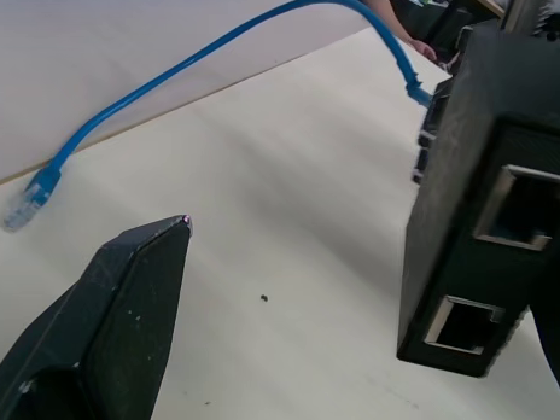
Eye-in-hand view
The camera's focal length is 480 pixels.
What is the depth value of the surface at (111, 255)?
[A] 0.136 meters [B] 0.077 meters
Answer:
[B]
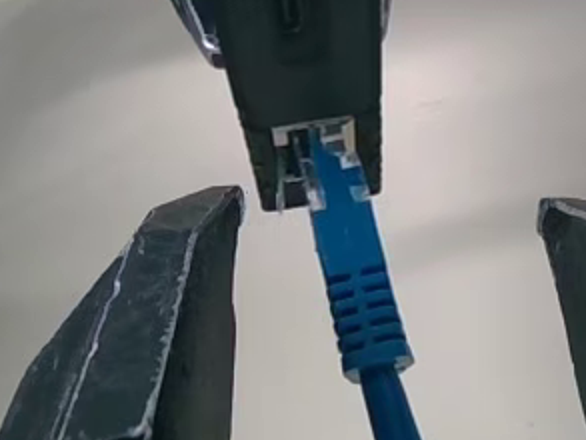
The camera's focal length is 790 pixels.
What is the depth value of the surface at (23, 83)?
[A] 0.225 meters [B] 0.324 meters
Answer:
[B]
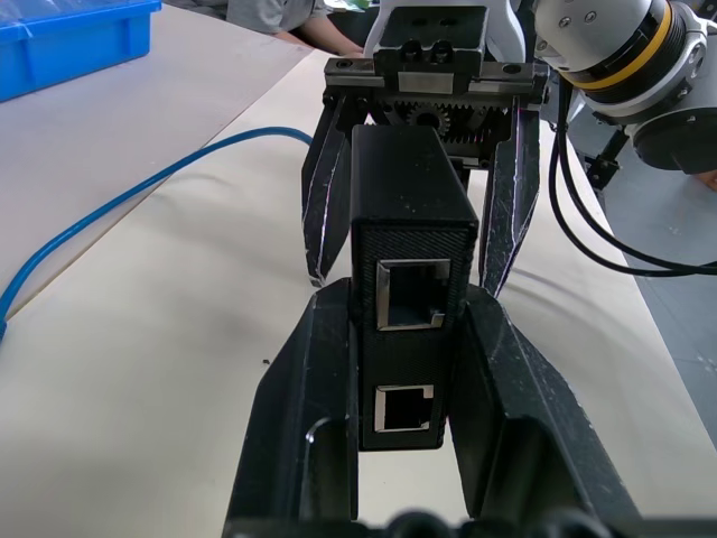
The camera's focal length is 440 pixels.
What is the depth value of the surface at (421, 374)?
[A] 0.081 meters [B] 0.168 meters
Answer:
[A]
